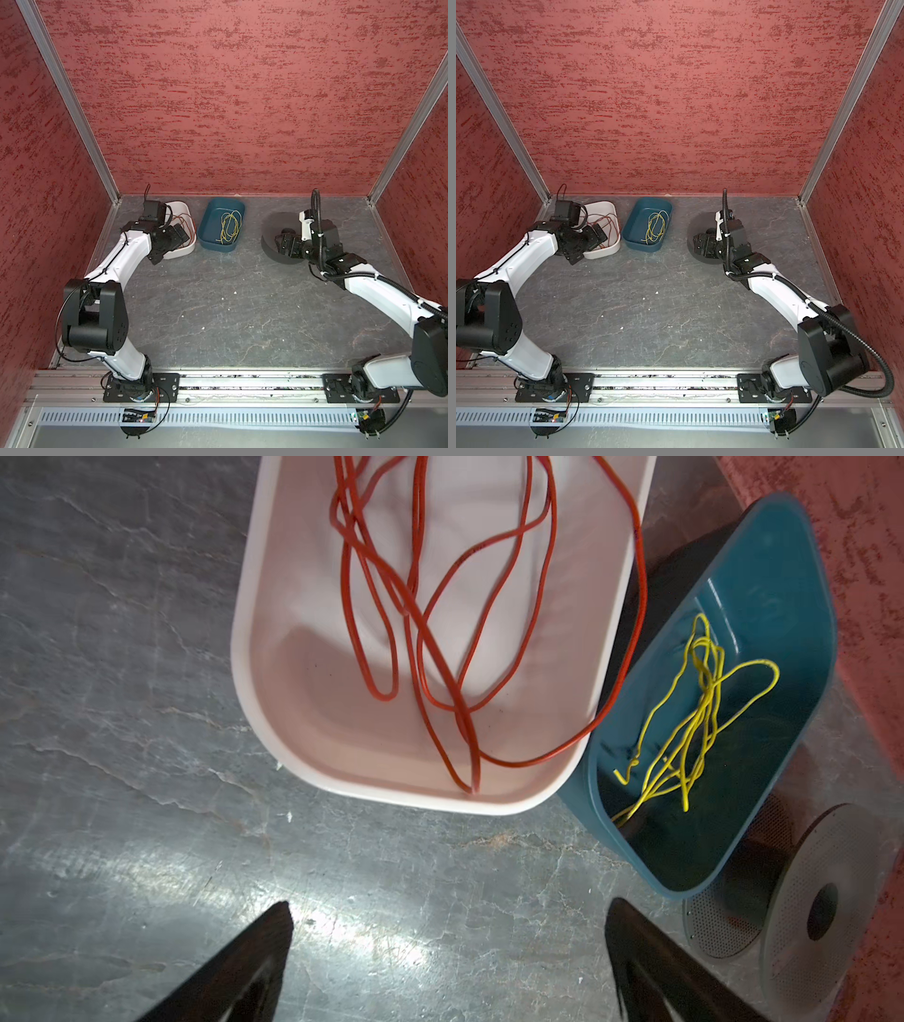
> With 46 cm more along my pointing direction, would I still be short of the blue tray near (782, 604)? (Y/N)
N
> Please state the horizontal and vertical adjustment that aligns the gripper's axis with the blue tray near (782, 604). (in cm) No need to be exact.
right by 27 cm and up by 6 cm
